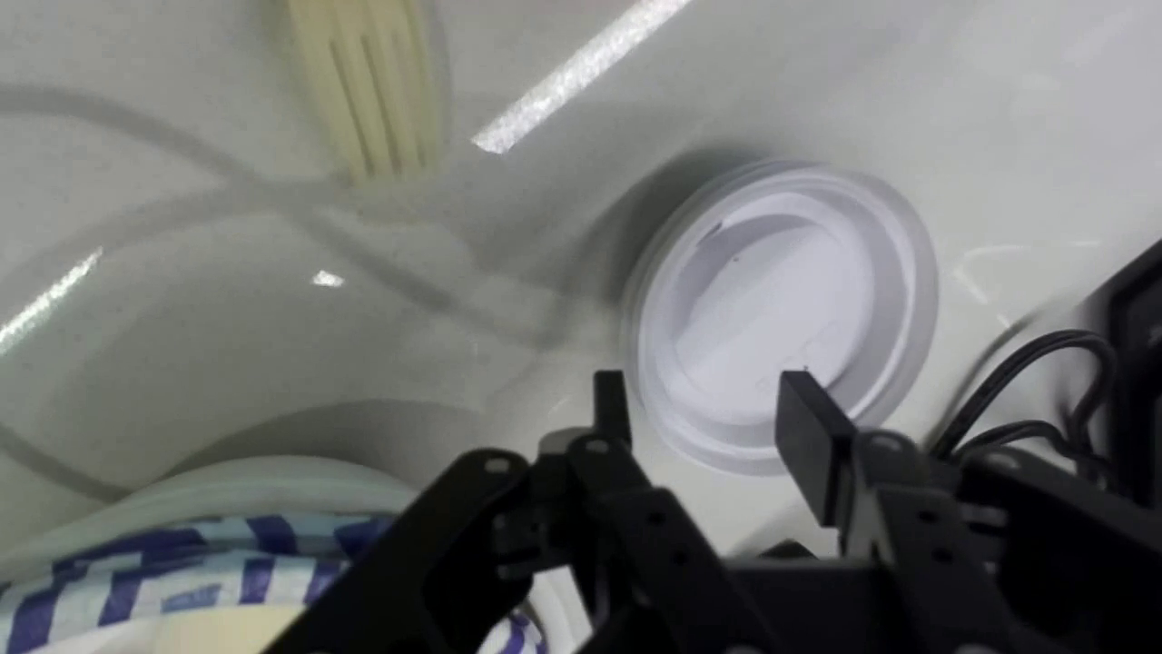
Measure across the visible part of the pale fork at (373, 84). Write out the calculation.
Physical size ~ 2.8 cm
Opposite edges: (314, 93), (437, 75)
Size in the image = sqrt((437 - 314)**2 + (93 - 75)**2) = 124 px
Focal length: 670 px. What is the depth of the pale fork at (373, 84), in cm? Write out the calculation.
Distance = focal length * physical size / size in the image = 670 * 2.8 / 124 = 15.1 cm
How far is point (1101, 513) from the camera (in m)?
0.104
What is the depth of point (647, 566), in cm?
8.7
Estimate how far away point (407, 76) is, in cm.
15.3
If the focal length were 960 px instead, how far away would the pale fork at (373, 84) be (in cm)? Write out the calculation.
Distance = focal length * physical size / size in the image = 960 * 2.8 / 124 = 21.7 cm
